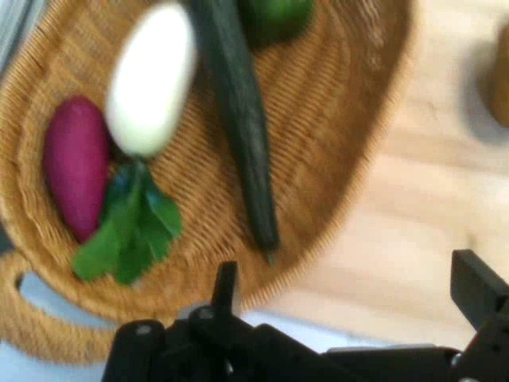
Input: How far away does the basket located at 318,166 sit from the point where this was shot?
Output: Around 0.386 meters
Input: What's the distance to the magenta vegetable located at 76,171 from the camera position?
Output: Around 0.358 meters
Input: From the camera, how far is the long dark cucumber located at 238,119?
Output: Around 0.361 meters
